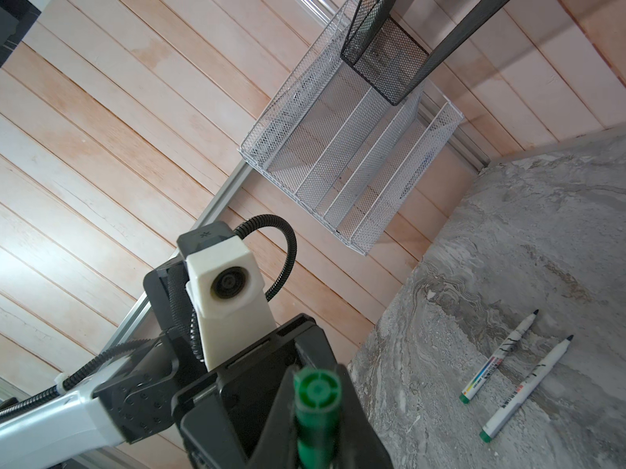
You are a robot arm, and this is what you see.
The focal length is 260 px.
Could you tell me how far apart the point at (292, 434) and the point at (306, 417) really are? Approx. 0.4 centimetres.
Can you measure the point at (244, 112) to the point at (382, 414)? Approx. 62.2 centimetres.
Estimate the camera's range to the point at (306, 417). Approx. 6.3 centimetres.
